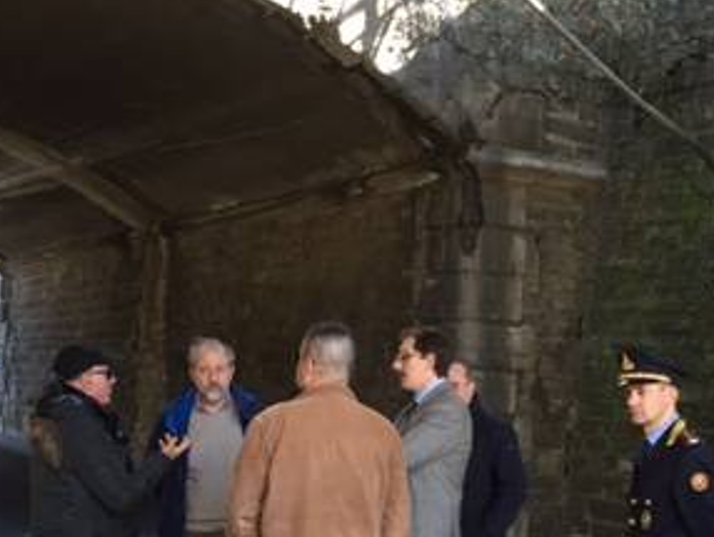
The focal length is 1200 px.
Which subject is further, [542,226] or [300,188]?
[300,188]

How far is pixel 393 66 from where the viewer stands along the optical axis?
9.01 meters

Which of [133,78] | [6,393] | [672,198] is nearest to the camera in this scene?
[672,198]

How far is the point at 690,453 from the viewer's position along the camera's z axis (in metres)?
3.80

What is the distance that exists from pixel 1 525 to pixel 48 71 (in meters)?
4.28

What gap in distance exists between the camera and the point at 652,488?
3.84 metres

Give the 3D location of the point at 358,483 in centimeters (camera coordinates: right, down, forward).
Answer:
(0, 69, 381)

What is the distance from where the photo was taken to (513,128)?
954 centimetres

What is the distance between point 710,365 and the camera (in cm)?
857

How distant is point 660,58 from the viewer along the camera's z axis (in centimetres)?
935

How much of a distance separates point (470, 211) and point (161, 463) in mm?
5606

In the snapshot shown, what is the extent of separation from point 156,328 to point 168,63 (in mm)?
4795

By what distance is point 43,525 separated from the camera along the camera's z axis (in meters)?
4.23

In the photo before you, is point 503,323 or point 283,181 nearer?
point 503,323

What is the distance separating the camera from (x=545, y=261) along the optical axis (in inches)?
385

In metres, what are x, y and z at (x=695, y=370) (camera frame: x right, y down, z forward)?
(2.49, 0.75, 8.68)

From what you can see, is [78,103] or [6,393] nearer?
[78,103]

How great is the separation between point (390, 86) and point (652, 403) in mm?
5523

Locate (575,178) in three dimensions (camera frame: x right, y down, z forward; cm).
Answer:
(179, -73, 980)

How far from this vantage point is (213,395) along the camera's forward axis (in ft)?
16.0

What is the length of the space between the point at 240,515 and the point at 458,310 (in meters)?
5.78

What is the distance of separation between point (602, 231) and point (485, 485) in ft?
17.5

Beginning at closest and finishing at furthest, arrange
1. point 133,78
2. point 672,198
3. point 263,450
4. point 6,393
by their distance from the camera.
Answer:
point 263,450 → point 672,198 → point 133,78 → point 6,393
